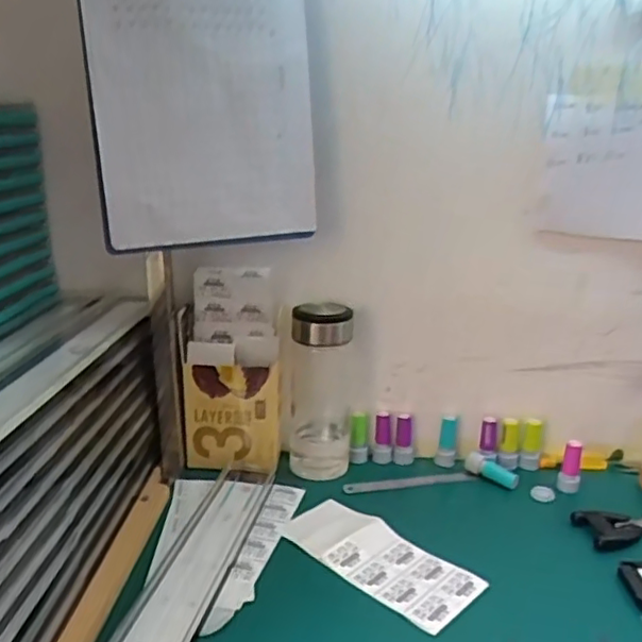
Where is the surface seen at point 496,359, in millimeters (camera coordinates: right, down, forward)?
(205, 45, 763)

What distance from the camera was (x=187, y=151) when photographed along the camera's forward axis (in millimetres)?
633

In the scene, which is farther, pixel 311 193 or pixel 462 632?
pixel 311 193

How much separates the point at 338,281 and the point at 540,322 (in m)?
0.237

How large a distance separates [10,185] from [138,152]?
0.570 feet

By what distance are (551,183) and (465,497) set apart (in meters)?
0.359

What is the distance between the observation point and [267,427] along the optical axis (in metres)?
0.750

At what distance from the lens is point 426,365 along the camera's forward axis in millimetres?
769

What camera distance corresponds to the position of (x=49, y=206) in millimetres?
733

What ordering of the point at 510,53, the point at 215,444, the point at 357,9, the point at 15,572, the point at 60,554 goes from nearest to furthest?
1. the point at 15,572
2. the point at 60,554
3. the point at 357,9
4. the point at 510,53
5. the point at 215,444

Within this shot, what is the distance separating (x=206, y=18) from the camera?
0.607 m

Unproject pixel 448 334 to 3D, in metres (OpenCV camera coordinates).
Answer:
(0.147, 0.015, 0.758)

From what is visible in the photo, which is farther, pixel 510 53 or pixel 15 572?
pixel 510 53

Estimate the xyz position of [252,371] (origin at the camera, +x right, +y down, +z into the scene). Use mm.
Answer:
(-76, 56, 727)

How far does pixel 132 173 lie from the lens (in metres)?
0.601

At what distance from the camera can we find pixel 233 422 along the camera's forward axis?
0.743 metres

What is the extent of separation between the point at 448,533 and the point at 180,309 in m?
0.367

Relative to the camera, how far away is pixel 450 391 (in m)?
0.778

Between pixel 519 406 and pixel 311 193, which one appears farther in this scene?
pixel 519 406

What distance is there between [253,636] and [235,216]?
0.384 m

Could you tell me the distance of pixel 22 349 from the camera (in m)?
0.643

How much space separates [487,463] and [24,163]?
2.021 ft

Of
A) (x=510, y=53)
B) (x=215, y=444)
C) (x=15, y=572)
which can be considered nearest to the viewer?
(x=15, y=572)
